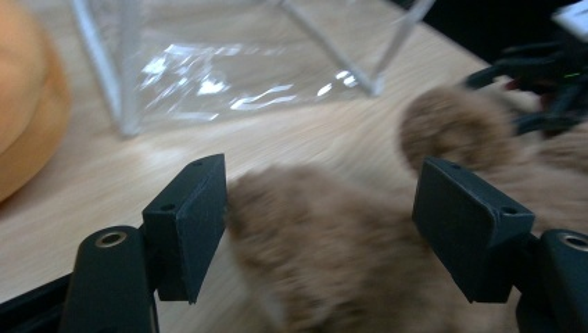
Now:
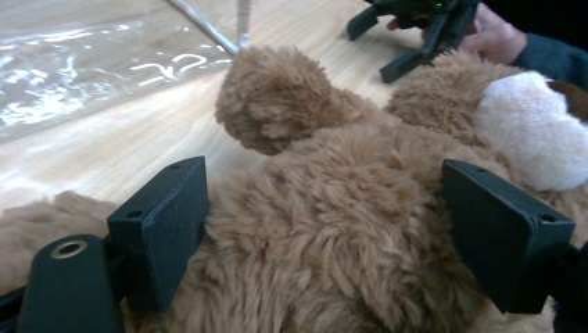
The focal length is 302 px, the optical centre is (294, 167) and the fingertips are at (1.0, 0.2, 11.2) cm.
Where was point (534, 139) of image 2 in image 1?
out of view
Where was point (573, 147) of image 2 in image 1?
out of view
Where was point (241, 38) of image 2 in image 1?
[378, 75]
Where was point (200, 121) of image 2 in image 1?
[338, 138]
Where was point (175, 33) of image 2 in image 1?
[316, 62]
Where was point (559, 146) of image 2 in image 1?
out of view
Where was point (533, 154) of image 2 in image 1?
out of view
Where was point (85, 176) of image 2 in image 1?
[249, 165]
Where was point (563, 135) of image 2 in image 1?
out of view
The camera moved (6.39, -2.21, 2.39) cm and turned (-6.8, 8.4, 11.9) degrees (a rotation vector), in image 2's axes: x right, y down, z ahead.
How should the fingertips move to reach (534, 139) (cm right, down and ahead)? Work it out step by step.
Match in image 1: out of view, so can't triangulate
Depth ≈ 10.4 cm
Right of the camera = (x − centre x) × depth ÷ focal length = (534 − 294) × 10.4 ÷ 302 = 8.3 cm
Down from the camera = (y − centre y) × depth ÷ focal length = (139 − 167) × 10.4 ÷ 302 = -1.0 cm
From the fingertips = (right, down, depth) − fingertips = (8.3, -1.0, 10.4) − (1.0, 0.2, 11.2) = (7.3, -1.2, -0.8) cm
Between the fingers? no
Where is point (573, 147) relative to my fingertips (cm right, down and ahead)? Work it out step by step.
Match in image 1: out of view, so can't triangulate
Depth ≈ 9.8 cm
Right of the camera = (x − centre x) × depth ÷ focal length = (573 − 294) × 9.8 ÷ 302 = 9.1 cm
Down from the camera = (y − centre y) × depth ÷ focal length = (147 − 167) × 9.8 ÷ 302 = -0.6 cm
From the fingertips = (right, down, depth) − fingertips = (9.1, -0.6, 9.8) − (1.0, 0.2, 11.2) = (8.1, -0.8, -1.4) cm
Between the fingers? no
